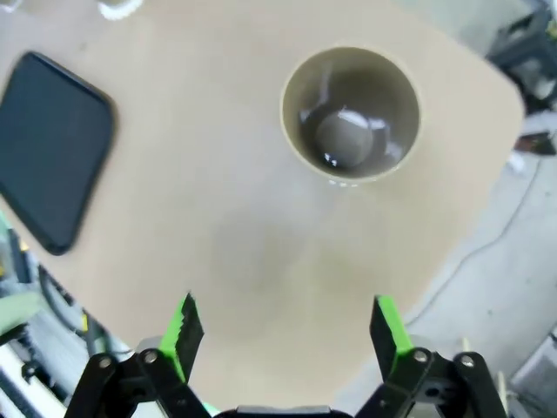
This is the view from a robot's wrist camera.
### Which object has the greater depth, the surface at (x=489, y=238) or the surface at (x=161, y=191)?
surface at (x=489, y=238)

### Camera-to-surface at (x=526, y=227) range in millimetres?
1023

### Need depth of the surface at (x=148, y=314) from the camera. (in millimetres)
407

